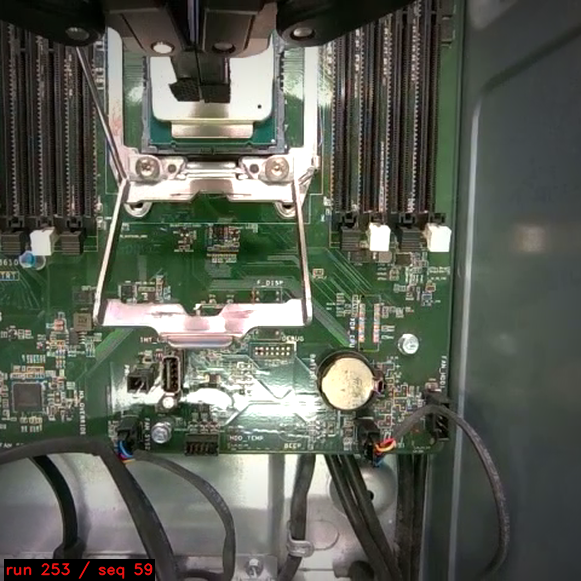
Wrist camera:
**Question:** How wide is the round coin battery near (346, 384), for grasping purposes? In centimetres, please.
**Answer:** 2cm

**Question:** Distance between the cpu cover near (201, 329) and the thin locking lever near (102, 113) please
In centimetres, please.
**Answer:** 9cm

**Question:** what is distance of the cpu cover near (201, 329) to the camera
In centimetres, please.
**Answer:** 13cm

